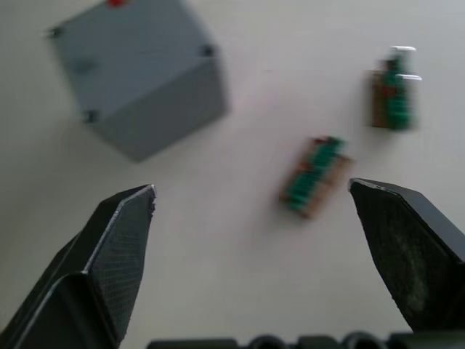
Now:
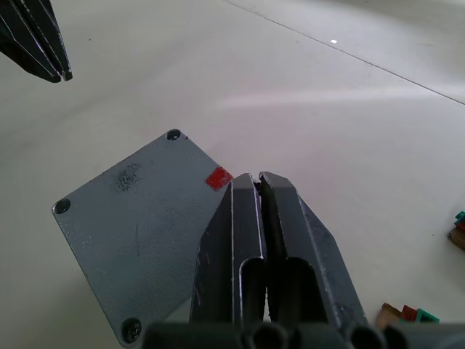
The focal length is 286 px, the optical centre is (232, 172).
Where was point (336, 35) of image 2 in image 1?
out of view
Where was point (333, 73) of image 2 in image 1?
out of view
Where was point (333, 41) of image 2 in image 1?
out of view
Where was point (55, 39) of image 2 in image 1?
out of view
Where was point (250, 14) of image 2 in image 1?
out of view
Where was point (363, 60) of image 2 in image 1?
out of view
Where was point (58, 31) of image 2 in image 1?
out of view
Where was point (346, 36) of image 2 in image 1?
out of view
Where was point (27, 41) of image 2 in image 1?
out of view
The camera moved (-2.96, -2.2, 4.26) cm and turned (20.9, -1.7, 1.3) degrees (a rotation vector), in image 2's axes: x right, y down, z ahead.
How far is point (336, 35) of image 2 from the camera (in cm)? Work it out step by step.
Match in image 1: out of view, so can't triangulate
Depth by eye ≈ 29.0 cm
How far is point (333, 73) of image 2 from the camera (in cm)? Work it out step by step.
Match in image 1: out of view, so can't triangulate
Depth by eye ≈ 24.8 cm
